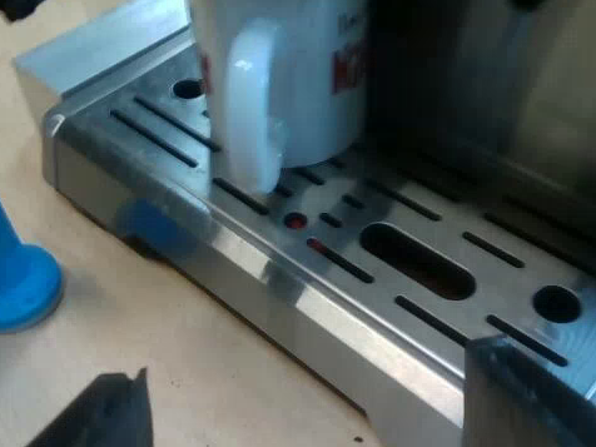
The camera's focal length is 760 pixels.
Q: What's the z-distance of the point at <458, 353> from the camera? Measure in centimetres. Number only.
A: 29.1
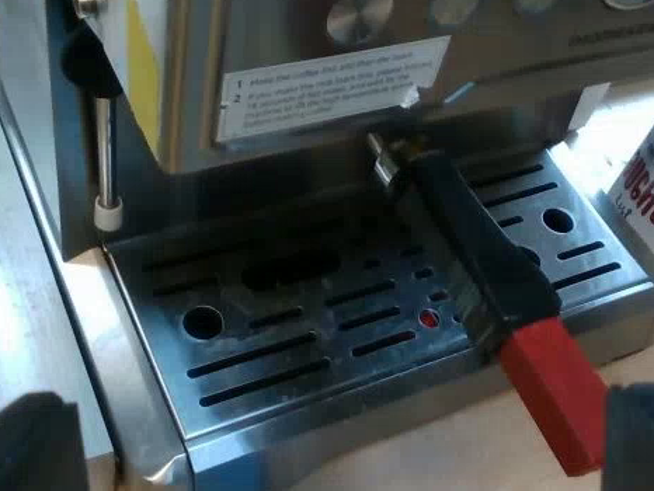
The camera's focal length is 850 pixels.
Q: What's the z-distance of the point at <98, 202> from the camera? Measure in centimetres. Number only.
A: 39.2
